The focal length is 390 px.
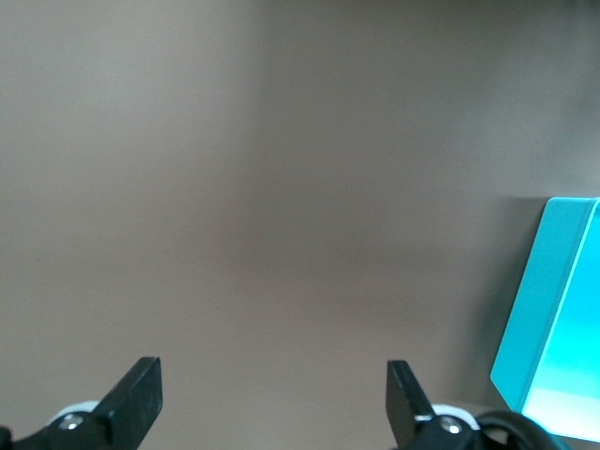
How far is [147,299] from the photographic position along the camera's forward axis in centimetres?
56.6

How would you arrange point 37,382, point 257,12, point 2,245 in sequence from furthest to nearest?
point 37,382, point 2,245, point 257,12

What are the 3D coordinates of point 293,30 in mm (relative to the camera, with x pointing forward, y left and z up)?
(505, 8, 257)

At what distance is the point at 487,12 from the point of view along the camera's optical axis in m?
0.507

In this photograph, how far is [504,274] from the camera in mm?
572

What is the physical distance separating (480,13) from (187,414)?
722 mm

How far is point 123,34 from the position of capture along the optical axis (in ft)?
1.646

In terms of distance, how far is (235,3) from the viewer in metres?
0.498

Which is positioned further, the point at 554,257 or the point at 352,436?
the point at 352,436

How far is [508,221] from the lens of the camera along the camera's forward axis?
1.829 ft

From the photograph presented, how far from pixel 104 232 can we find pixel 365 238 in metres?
0.373

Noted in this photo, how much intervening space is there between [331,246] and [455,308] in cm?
21.4

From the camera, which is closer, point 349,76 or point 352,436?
point 349,76

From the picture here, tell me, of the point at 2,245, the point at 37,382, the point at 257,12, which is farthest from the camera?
the point at 37,382

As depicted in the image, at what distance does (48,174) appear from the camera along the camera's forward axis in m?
0.531

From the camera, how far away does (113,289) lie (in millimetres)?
563

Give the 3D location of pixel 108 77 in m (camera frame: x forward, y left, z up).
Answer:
(0.511, 0.255, 0.196)

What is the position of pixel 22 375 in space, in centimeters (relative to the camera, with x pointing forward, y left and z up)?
(58.4, 42.5, -23.1)

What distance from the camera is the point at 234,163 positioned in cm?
53.4

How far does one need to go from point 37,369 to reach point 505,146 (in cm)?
76.8

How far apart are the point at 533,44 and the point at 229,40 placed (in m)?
0.409

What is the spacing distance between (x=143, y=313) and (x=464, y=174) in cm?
51.0

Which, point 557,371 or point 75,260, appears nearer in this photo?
point 75,260
